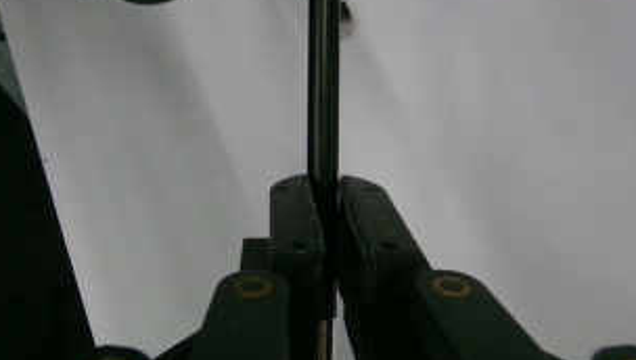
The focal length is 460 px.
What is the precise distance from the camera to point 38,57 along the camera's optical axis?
20.3cm

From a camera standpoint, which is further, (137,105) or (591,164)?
(137,105)

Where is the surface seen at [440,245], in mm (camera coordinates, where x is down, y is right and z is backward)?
(24, 45, -171)

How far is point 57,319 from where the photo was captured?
24.7 centimetres

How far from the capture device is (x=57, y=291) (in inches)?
9.82

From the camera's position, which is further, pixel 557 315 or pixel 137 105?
pixel 137 105

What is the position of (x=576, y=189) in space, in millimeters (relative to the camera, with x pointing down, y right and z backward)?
(3, 92, -169)

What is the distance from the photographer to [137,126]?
0.19m

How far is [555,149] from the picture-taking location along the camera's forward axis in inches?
6.80

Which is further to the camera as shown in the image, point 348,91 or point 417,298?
point 348,91

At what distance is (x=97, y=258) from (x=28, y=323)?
0.318 feet

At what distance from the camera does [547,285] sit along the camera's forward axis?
0.17 m

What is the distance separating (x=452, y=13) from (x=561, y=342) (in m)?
0.13

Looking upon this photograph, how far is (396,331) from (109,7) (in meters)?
0.20

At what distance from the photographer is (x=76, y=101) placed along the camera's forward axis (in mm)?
197

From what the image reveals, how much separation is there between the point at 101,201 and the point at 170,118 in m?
0.05

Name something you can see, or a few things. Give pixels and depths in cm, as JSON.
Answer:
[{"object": "thin black brush handle", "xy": [323, 61], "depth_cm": 8.7}]

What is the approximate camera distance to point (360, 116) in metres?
0.18
